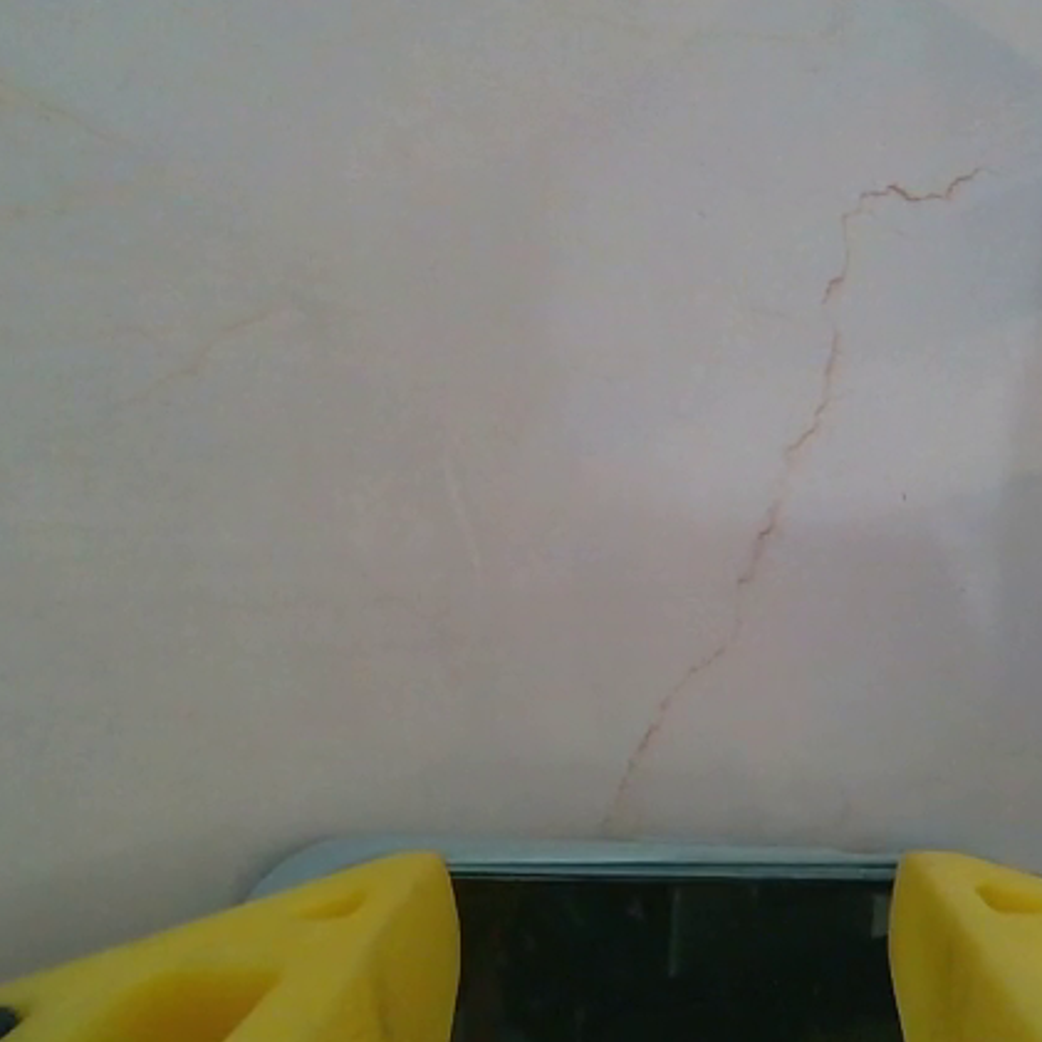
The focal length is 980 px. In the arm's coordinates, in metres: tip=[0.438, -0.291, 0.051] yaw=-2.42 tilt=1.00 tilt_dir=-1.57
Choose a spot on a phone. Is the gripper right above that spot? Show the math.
Phone: pixel (674, 1001)
Where the gripper would land: (505, 884)
Error right in the picture ≈ 0.027 m
Error up in the picture ≈ -0.017 m
Picture right, in the arm's axes = (cos(yaw), sin(yaw)) = (cos(-2.42), sin(-2.42)) = (-0.751, -0.661)
Picture up, in the arm's axes = (-sin(yaw), cos(yaw)) = (0.661, -0.751)
Move = error right × picture right + error up × picture up = 0.027 × (-0.751, -0.661) + (-0.017) × (0.661, -0.751) = (-0.032, -0.005) m
Target = tip + move = (0.438, -0.291) + (-0.032, -0.005) = (0.406, -0.296) m
Distance to move = √((-0.032)² + (-0.005)²) = 0.032 m
Lined up (within 0.02 m)? 0.032 ≥ 0.02, so no
